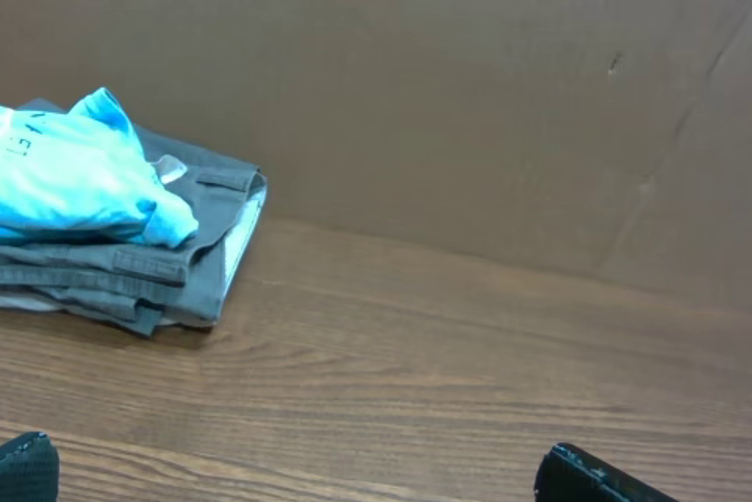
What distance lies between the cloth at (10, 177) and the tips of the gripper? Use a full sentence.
Measured at the fingertips, my distance to the cloth at (10, 177) is 32.0 cm.
